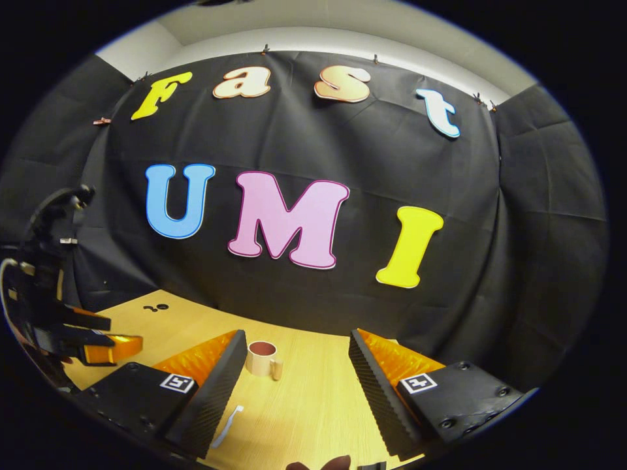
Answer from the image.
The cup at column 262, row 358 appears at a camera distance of 42.8 cm.
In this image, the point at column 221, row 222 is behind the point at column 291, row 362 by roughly 12.6 cm.
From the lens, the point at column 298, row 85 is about 59.2 cm away.
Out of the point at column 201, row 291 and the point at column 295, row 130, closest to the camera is the point at column 295, row 130.
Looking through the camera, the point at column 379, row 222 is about 64.0 cm away.
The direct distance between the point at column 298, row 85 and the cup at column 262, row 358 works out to 100.0 cm.
